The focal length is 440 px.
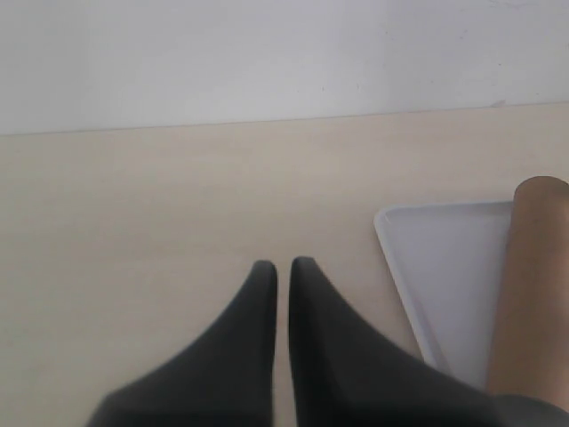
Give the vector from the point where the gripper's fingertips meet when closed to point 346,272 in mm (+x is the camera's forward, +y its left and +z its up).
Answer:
(263, -54, -37)

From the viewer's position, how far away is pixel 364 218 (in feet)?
1.472

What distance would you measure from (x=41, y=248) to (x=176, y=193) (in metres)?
0.146

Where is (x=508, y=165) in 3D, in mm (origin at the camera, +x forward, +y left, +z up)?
(525, -269, 33)

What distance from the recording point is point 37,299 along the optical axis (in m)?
0.372

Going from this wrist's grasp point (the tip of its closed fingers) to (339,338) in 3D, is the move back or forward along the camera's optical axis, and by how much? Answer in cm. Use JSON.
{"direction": "back", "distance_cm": 4.3}

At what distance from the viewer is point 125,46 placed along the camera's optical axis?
0.597 m

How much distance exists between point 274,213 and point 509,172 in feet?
0.922

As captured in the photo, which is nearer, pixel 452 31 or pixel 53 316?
pixel 53 316

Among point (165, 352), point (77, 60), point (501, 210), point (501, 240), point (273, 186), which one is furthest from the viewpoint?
point (77, 60)

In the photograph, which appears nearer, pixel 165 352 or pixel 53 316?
pixel 165 352

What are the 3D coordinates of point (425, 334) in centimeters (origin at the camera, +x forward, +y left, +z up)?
(32.3, -10.4, -10.3)

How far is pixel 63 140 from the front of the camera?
25.15 inches

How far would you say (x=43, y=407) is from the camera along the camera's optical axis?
28.9 centimetres

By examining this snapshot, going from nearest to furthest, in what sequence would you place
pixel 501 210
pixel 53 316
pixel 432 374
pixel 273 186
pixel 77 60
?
1. pixel 432 374
2. pixel 53 316
3. pixel 501 210
4. pixel 273 186
5. pixel 77 60

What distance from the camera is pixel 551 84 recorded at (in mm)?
664

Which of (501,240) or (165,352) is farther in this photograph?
(501,240)

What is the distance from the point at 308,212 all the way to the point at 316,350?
1.274 feet

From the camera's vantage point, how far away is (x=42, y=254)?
0.422 m

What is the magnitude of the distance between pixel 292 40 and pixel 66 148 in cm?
34.9

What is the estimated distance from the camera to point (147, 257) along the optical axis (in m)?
0.413

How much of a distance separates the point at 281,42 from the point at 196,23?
0.378ft

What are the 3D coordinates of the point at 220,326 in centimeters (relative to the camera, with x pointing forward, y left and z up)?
(8.0, 1.1, -2.4)

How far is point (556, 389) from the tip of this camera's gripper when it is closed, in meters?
0.196

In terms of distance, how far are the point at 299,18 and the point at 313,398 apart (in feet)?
1.910

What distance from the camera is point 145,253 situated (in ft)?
1.371

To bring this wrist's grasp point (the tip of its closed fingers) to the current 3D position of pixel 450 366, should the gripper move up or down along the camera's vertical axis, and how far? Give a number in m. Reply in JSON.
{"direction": "down", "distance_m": 0.085}
